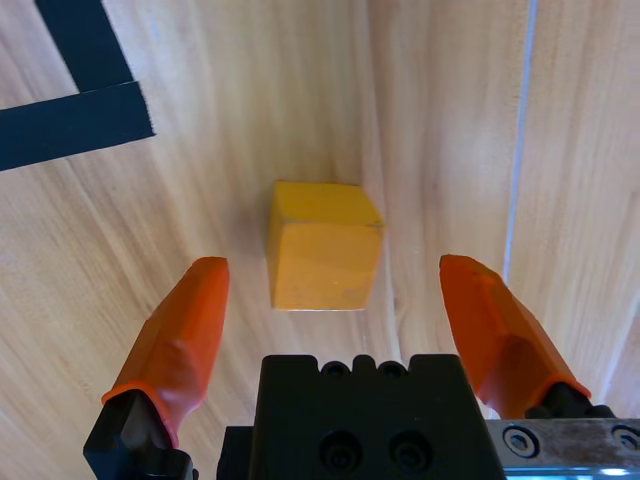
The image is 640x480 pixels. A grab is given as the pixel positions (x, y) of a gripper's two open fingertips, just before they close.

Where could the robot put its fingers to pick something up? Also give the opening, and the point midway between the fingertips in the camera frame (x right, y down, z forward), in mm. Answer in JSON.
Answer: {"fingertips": [[253, 289], [395, 182]], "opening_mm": 81, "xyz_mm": [1, -5, 176]}

